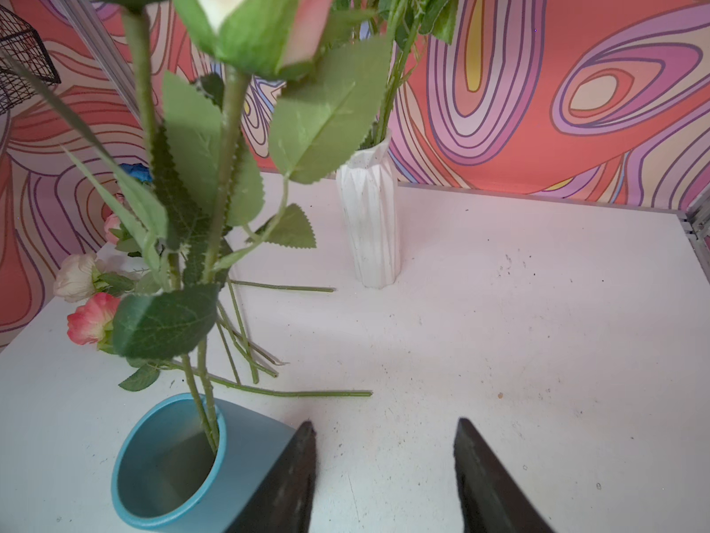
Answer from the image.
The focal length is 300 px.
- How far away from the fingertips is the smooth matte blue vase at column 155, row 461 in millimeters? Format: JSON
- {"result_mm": 224}
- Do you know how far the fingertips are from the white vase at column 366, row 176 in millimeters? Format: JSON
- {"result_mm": 307}
